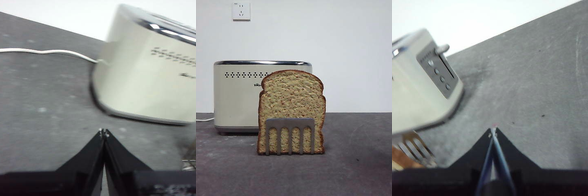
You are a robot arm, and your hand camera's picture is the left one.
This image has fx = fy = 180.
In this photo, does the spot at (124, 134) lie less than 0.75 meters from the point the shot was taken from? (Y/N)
Y.
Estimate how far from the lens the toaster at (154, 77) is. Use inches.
11.9 inches.
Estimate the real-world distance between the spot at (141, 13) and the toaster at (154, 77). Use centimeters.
10.7 centimeters.
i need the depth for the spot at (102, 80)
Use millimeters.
337 millimeters.
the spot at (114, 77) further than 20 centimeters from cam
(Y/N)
Y.
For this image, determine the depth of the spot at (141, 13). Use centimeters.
30.5 centimeters.
